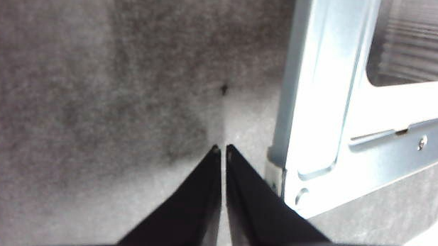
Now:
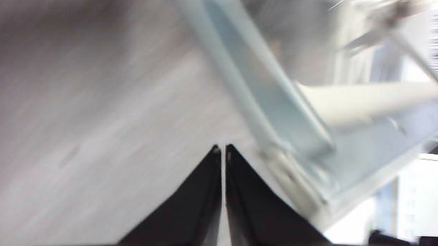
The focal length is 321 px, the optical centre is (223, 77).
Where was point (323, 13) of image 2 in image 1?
out of view
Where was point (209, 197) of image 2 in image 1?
on the gripper
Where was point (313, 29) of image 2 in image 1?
out of view
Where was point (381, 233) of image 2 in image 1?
out of view
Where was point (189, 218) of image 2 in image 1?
on the gripper
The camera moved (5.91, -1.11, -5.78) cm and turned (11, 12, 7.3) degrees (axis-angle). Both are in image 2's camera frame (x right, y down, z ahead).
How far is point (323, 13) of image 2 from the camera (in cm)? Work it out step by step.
Match in image 1: out of view, so can't triangulate
Estimated depth ≈ 39.3 cm
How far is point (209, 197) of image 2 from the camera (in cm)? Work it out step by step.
Match in image 1: it moves with the camera, so can't triangulate
Estimated depth ≈ 8.3 cm
